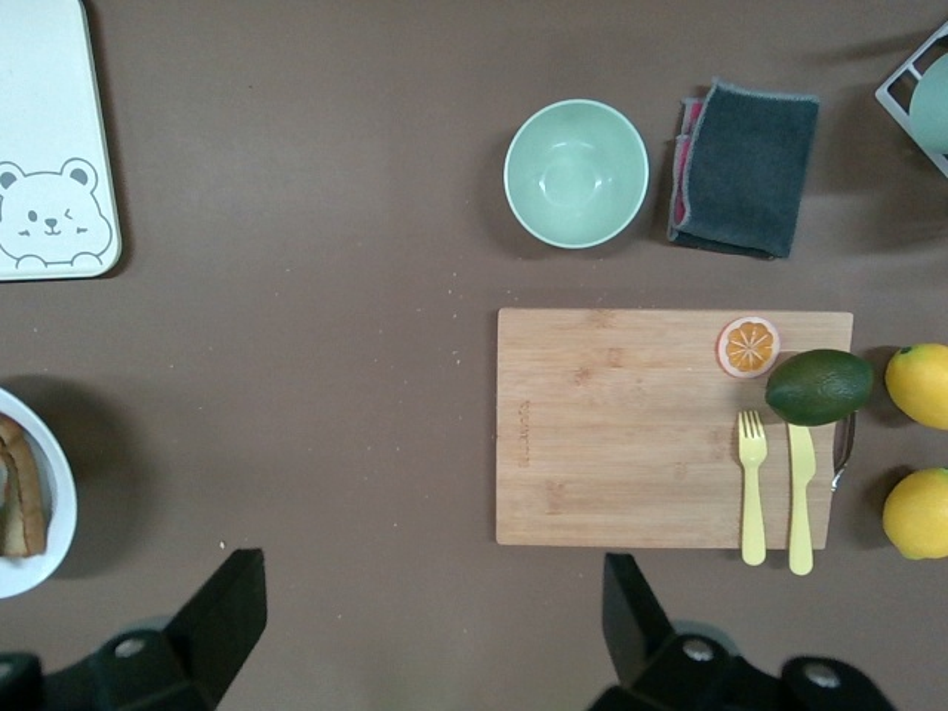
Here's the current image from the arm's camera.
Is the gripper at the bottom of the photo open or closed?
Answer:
The gripper is open.
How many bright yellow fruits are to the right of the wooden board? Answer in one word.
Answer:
Two
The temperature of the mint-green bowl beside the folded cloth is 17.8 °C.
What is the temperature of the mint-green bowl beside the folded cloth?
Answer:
The bowl's temperature is 17.8 °C.
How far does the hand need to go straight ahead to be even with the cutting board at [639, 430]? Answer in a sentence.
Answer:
The forward offset of the cutting board at [639, 430] from the gripper's fingertips along the gripper's axis is 0.382 m.
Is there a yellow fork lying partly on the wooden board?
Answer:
Yes, there is.
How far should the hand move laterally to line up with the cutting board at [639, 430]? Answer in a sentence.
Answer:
The TCP must translate sideways to align with the cutting board at [639, 430], by 0.170 m right.
